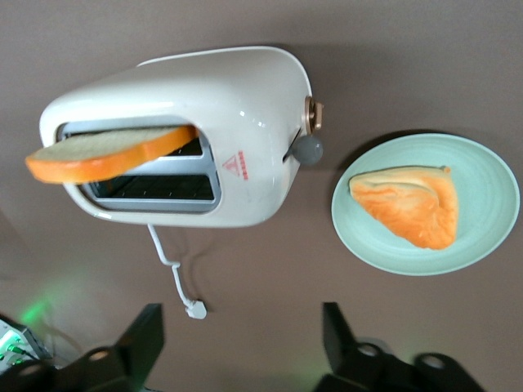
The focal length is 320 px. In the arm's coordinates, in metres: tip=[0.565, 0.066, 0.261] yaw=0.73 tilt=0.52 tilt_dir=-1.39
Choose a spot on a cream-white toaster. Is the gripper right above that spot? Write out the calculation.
Cream-white toaster: at (245, 98)
Where the gripper would land: (320, 125)
Error right in the image ~ -0.036 m
Error up in the image ~ 0.069 m
Image right, in the arm's axes = (cos(yaw), sin(yaw)) = (cos(0.73), sin(0.73)) = (0.745, 0.667)
Image up, in the arm's axes = (-sin(yaw), cos(yaw)) = (-0.667, 0.745)
Move = error right * image right + error up * image up = -0.036 * (0.745, 0.667) + 0.069 * (-0.667, 0.745) = (-0.073, 0.027) m
Goal = tip + move = (0.565, 0.066) + (-0.073, 0.027) = (0.492, 0.093) m
Distance to move = sqrt((-0.073)**2 + 0.027**2) = 0.078 m
Lined up (within 0.02 m)? 0.078 >= 0.02, so no
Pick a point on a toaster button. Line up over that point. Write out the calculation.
Toaster button: at (307, 149)
Where the gripper would land: (320, 125)
Error right in the image ~ 0.007 m (measured in the arm's xy plane; from this camera angle, the point appears left of the landing spot)
Error up in the image ~ 0.027 m (measured in the arm's xy plane; from this camera angle, the point appears below the landing spot)
Image right, in the arm's axes = (cos(yaw), sin(yaw)) = (cos(0.73), sin(0.73)) = (0.745, 0.667)
Image up, in the arm's axes = (-sin(yaw), cos(yaw)) = (-0.667, 0.745)
Move = error right * image right + error up * image up = 0.007 * (0.745, 0.667) + 0.027 * (-0.667, 0.745) = (-0.013, 0.025) m
Goal = tip + move = (0.565, 0.066) + (-0.013, 0.025) = (0.552, 0.091) m
Distance to move = sqrt((-0.013)**2 + 0.025**2) = 0.028 m
Lined up to begin with (within 0.02 m)? 0.028 >= 0.02, so no
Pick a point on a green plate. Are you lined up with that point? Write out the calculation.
Green plate: at (482, 180)
Where the gripper would land: (320, 125)
Error right in the image ~ 0.184 m
Error up in the image ~ -0.046 m
Image right, in the arm's axes = (cos(yaw), sin(yaw)) = (cos(0.73), sin(0.73)) = (0.745, 0.667)
Image up, in the arm's axes = (-sin(yaw), cos(yaw)) = (-0.667, 0.745)
Move = error right * image right + error up * image up = 0.184 * (0.745, 0.667) + (-0.046) * (-0.667, 0.745) = (0.168, 0.088) m
Goal = tip + move = (0.565, 0.066) + (0.168, 0.088) = (0.733, 0.154) m
Distance to move = sqrt(0.168**2 + 0.088**2) = 0.190 m
Lined up (within 0.02 m)? 0.190 >= 0.02, so no
